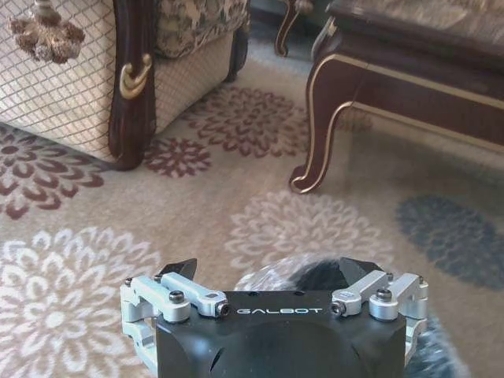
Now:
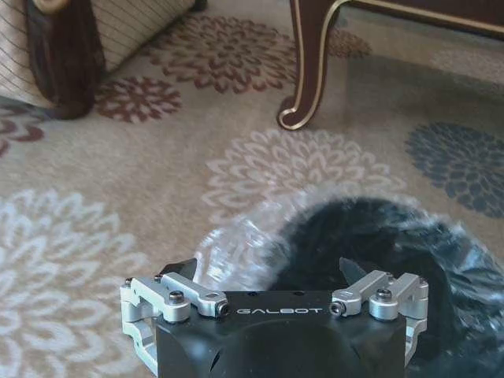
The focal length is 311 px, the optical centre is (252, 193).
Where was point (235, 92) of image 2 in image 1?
[255, 156]
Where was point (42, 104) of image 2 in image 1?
[109, 159]
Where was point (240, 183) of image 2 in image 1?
[256, 235]
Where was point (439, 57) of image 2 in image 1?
[431, 135]
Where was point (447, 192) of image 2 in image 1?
[428, 257]
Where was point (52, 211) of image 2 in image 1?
[109, 245]
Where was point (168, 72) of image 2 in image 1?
[202, 135]
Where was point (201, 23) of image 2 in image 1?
[231, 93]
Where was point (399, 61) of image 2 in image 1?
[396, 137]
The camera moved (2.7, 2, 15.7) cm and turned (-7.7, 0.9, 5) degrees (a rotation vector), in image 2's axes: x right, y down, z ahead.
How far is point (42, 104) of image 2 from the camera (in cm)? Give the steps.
Match in image 1: (109, 159)
Lens distortion: small
Corrected for the turn = (109, 159) rotated by (7.7, -0.9, -5) degrees = (96, 129)
Parallax in x = 96 - 42 = 54 px
Pixels from centre = 96 - 252 = -156 px
Depth = (focal length * move right - pixels from centre * move ahead) / parallax = (311 * 2.7 - (-156) * 15.7) / 54 = (839.7 - (-2449.2)) / 54 = 3288.9 / 54 = 60.9 cm
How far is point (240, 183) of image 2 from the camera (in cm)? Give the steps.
Match in image 1: (256, 235)
Lens distortion: small
Corrected for the turn = (256, 235) rotated by (7.7, -0.9, -5) degrees = (253, 193)
Parallax in x = 253 - 240 = 13 px
Pixels from centre = 253 - 252 = 1 px
Depth = (focal length * move right - pixels from centre * move ahead) / parallax = (311 * 2.7 - 1 * 15.7) / 13 = (839.7 - 15.7) / 13 = 824 / 13 = 63.4 cm
